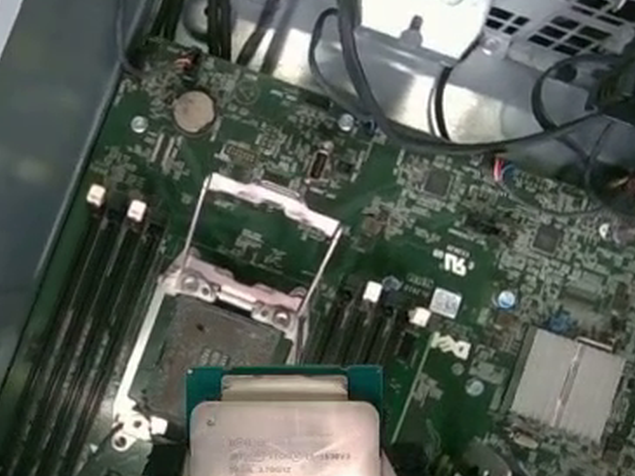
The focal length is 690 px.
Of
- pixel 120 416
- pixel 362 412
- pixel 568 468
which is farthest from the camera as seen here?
pixel 568 468

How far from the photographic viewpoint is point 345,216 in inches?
13.26

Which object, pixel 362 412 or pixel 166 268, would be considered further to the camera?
pixel 166 268

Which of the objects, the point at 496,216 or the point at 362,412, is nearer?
the point at 362,412

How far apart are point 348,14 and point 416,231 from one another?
115 mm

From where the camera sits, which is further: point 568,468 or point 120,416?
point 568,468

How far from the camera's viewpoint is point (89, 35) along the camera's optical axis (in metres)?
0.270

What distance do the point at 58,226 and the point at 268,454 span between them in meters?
0.206

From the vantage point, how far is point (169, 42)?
0.331m

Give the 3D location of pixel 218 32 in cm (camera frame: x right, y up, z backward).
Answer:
(-5.0, 10.5, -34.4)

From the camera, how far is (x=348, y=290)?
1.052 ft

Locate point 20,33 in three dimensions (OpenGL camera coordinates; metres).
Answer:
(-0.086, 0.059, -0.190)

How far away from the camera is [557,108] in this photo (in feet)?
1.189

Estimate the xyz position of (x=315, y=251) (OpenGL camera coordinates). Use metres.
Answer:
(-0.001, -0.006, -0.335)

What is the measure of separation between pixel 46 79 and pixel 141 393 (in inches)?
6.16

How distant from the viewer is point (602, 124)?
34.5cm

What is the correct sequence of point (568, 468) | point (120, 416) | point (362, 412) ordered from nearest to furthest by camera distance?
point (362, 412) < point (120, 416) < point (568, 468)

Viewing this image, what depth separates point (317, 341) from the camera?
0.330 metres

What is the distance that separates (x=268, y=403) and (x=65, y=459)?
204 millimetres

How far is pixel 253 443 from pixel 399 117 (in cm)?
23.2

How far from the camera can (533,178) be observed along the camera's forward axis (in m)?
0.345

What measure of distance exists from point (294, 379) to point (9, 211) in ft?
0.492

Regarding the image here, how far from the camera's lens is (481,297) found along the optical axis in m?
0.341
